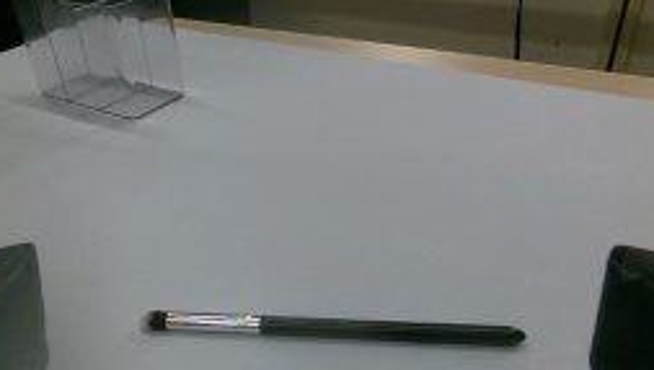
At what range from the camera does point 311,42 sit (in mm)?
627

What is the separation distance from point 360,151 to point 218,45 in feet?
0.892

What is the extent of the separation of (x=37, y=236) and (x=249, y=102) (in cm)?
20.0

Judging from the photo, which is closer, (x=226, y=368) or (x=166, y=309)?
(x=226, y=368)

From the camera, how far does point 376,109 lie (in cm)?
41.8

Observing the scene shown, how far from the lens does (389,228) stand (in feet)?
0.955

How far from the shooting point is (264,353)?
0.220 m

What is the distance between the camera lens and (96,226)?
0.984 feet

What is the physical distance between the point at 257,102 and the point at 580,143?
0.226m

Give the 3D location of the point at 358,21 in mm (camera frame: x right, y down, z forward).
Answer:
(86, -479, 1720)

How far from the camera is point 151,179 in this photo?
343mm

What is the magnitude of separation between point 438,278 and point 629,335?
168mm

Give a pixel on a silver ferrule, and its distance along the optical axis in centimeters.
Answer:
(213, 324), 23.2 centimeters

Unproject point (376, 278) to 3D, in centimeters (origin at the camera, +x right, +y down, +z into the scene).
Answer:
(2.2, 4.3, 25.8)

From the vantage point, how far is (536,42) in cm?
151.8

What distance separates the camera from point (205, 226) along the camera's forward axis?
0.297m

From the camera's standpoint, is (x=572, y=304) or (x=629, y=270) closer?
(x=629, y=270)
